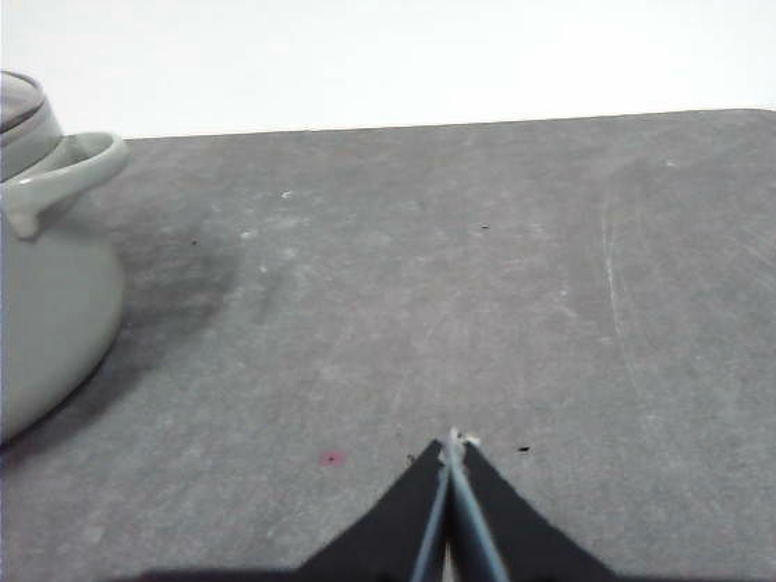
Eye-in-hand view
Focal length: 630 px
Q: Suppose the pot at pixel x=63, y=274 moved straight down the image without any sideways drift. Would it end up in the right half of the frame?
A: no
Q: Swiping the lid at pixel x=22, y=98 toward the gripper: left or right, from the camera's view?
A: right
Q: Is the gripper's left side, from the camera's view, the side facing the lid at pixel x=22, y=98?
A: yes
